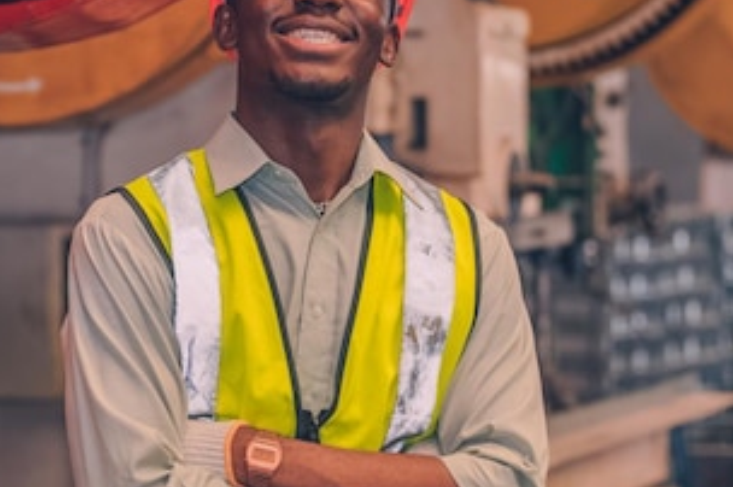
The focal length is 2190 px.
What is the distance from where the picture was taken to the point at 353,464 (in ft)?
7.66

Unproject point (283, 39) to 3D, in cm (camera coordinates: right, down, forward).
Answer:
(-9, -22, 242)

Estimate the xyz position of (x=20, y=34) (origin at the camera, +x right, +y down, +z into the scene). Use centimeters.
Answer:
(-52, -31, 326)

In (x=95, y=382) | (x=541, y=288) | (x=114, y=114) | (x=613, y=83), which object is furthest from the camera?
(x=613, y=83)

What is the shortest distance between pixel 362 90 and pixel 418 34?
2316mm

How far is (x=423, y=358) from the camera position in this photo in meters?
2.46

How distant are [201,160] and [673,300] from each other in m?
5.61

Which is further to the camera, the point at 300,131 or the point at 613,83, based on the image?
the point at 613,83

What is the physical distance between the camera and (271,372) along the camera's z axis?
7.83ft

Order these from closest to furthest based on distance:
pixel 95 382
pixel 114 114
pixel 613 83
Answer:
pixel 95 382
pixel 114 114
pixel 613 83

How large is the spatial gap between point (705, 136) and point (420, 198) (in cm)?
665

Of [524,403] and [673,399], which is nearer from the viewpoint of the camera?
[524,403]

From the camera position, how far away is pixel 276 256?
8.07ft

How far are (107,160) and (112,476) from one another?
261 cm

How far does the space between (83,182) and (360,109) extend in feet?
7.98

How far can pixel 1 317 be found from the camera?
490 cm

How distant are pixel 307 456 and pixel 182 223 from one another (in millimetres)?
301

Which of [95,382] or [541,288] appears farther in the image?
[541,288]

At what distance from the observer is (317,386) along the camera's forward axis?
2421 mm

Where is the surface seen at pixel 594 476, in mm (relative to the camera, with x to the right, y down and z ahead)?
(575, 589, 5589)

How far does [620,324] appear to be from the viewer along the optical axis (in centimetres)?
736

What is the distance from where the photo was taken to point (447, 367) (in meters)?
2.49

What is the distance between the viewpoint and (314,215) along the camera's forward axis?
2.49 m
